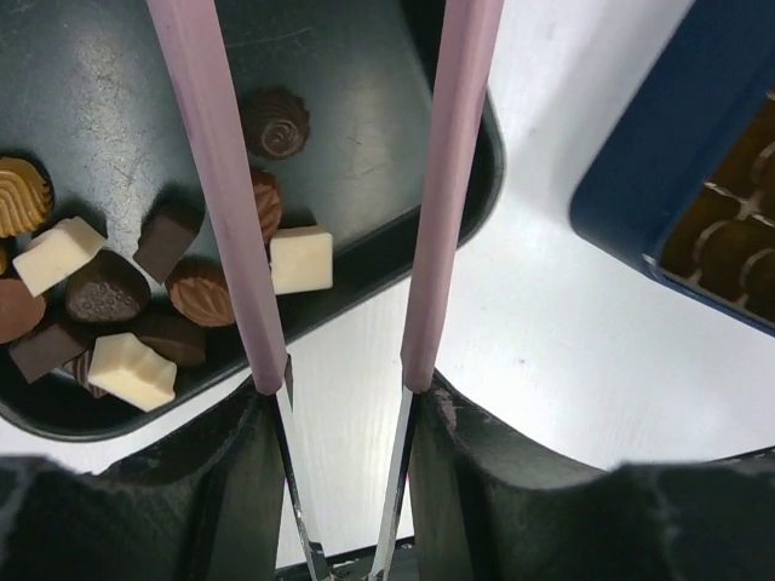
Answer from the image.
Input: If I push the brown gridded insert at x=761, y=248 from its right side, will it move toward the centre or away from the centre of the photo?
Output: Toward the centre
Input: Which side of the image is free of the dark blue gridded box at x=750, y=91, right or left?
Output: Left
